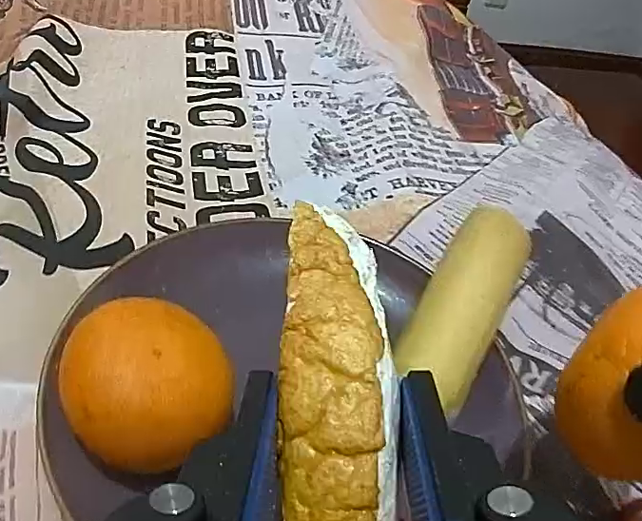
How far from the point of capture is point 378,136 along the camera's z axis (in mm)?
387

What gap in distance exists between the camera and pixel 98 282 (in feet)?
0.791

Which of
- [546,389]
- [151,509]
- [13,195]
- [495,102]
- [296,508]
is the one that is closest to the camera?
[151,509]

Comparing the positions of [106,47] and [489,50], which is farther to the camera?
[489,50]

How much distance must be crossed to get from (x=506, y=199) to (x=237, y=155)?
17.4cm

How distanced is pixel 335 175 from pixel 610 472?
0.251 metres

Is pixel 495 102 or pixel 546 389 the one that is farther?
pixel 495 102

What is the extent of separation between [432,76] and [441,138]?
10.2cm

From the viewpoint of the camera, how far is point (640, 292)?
0.167 m

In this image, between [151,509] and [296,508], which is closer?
[151,509]

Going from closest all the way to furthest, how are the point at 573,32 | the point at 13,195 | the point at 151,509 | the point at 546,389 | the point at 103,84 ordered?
the point at 151,509 → the point at 546,389 → the point at 13,195 → the point at 103,84 → the point at 573,32

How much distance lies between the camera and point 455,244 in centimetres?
25.5

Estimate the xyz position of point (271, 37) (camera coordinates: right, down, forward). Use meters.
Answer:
(-0.044, -0.192, 0.480)

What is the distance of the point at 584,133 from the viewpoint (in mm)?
499

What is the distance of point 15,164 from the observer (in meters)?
0.322

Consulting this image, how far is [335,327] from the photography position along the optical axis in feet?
0.376

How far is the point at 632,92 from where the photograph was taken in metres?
1.983

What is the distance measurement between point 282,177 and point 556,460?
225mm

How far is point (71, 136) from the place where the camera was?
355mm

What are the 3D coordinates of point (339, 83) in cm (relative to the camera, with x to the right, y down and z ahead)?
(1.4, -14.3, 45.7)

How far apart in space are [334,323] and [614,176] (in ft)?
1.253

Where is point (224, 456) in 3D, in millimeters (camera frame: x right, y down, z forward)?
(-16, 33, 93)

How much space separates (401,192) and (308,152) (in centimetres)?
7.7
